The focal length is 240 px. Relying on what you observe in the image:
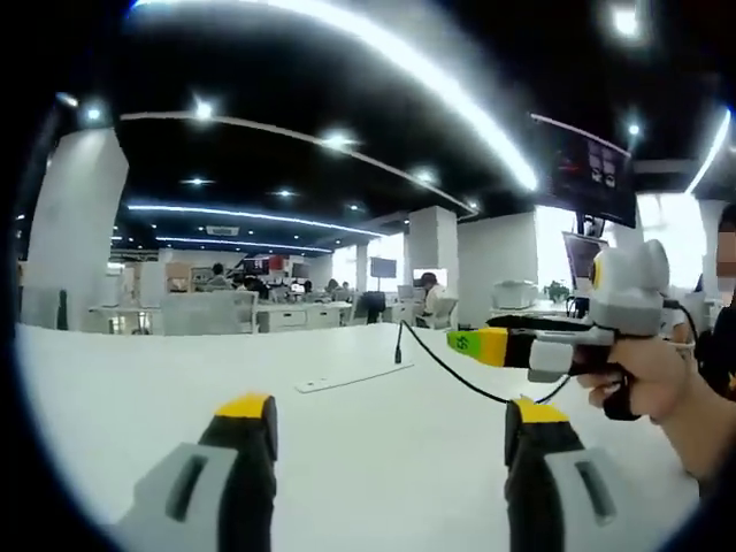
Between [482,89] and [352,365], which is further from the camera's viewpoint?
[482,89]

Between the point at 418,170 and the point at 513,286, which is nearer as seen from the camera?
the point at 513,286

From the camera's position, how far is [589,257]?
708mm

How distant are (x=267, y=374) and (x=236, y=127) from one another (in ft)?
10.564

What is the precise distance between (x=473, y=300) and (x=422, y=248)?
6.153 ft

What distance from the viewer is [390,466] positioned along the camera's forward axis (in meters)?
0.202

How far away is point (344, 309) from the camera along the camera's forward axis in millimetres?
2916

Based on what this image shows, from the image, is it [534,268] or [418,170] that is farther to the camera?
[534,268]

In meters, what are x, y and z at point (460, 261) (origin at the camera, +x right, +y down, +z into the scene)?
(1.889, -0.582, 5.912)

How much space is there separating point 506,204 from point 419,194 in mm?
1964

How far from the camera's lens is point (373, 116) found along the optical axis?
7.850ft

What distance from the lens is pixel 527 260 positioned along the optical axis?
4.569m

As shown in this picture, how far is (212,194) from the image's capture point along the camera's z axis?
3.635 meters

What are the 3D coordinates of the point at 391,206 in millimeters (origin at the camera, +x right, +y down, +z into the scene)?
(131, -1718, 5149)

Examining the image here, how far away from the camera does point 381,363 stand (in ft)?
1.893

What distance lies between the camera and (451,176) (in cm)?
377.9

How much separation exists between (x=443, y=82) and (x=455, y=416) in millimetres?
2286

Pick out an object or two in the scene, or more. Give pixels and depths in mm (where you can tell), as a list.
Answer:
- white desk (138,391)
- flat pale plate (342,378): 462 mm
- black data cable (461,378)
